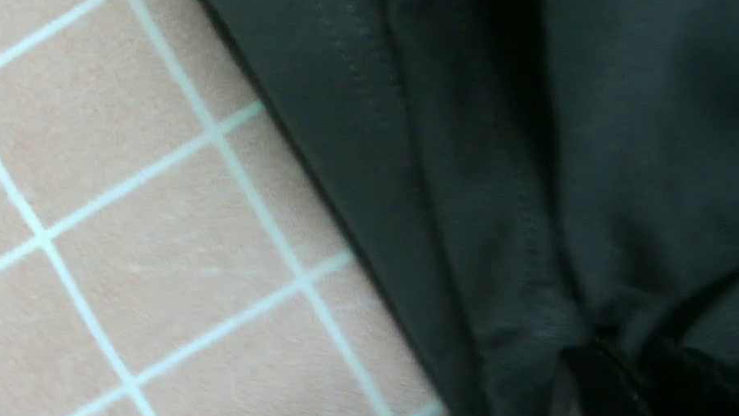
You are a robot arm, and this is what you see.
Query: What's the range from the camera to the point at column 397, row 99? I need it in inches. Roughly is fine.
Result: 6 inches
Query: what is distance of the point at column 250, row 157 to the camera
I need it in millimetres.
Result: 166 millimetres
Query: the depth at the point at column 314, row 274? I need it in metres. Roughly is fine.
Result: 0.17 metres
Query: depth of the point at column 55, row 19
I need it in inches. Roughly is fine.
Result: 7 inches
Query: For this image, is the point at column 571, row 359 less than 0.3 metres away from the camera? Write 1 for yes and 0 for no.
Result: 1
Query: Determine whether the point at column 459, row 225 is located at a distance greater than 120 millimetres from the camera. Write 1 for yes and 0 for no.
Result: 1
